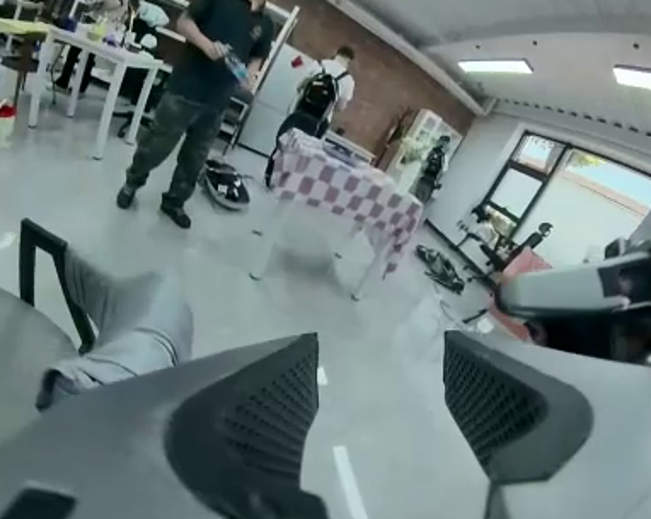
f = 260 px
I'd like to know which is nearer the camera: pixel column 464, row 223 or pixel column 517, row 19.
pixel column 517, row 19
Give a pixel on a person, and its distance along the optical axis in feet.
column 208, row 89, 4ft
